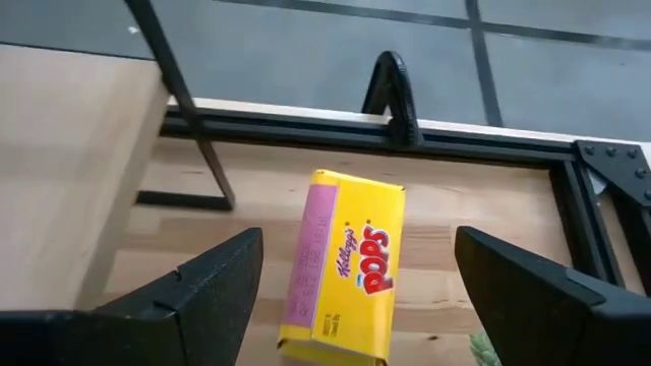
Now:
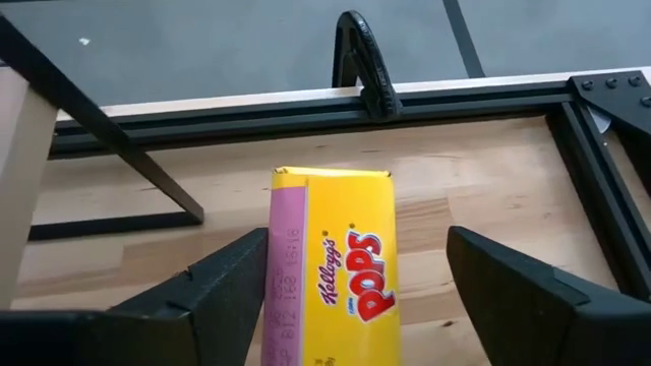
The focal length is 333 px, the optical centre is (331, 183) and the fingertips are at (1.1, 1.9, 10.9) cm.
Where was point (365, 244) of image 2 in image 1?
[376, 237]
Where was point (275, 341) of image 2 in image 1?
[297, 296]
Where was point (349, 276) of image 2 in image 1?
[360, 258]
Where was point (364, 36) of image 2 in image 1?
[400, 74]
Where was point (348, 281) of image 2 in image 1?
[359, 261]
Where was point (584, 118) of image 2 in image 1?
[582, 178]
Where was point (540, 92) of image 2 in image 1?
[547, 148]
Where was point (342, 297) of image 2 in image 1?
[353, 273]
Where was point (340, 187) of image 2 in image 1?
[364, 191]
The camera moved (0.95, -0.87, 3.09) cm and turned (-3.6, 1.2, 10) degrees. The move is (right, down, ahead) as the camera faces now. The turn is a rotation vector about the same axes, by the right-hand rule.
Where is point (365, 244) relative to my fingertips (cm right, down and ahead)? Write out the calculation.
Match in image 1: (376, 237)
Lens distortion: small
With the camera's turn undone = (376, 237) rotated by (3.6, -1.2, -10) degrees = (375, 208)
Shift in y = 208 - 244 = -36 px
Pixels from centre = 208 - 183 = 25 px
Depth = (focal length · move down - pixels from centre · move ahead) / shift = (333 · (-0.87) - 25 · 3.09) / (-36) = (-289.71 - 77.25) / (-36) = -366.96 / (-36) = 10.2 cm
Right of the camera = (x - centre x) · depth / focal length = (365 - 331) · 10.2 / 333 = 1.0 cm
Down from the camera = (y - centre y) · depth / focal length = (244 - 183) · 10.2 / 333 = 1.9 cm
Offset = (right, down, depth) - fingertips = (1.0, 1.9, 10.2) - (1.1, 1.9, 10.9) = (-0.1, 0.0, -0.7) cm
Between the fingers? yes
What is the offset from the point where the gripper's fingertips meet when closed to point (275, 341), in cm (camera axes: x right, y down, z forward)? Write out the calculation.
Match in image 1: (297, 296)
Lens distortion: small
With the camera's turn undone = (297, 296) rotated by (3.6, -1.2, -10) degrees = (309, 278)
Shift in y = 278 - 341 = -63 px
Pixels from centre = 278 - 183 = 95 px
Depth = (focal length · move down - pixels from centre · move ahead) / shift = (333 · (-0.87) - 95 · 3.09) / (-63) = (-289.71 - 293.55) / (-63) = -583.26 / (-63) = 9.3 cm
Right of the camera = (x - centre x) · depth / focal length = (275 - 331) · 9.3 / 333 = -1.6 cm
Down from the camera = (y - centre y) · depth / focal length = (341 - 183) · 9.3 / 333 = 4.4 cm
Offset = (right, down, depth) - fingertips = (-1.6, 4.4, 9.3) - (1.1, 1.9, 10.9) = (-2.7, 2.5, -1.6) cm
Between the fingers? no
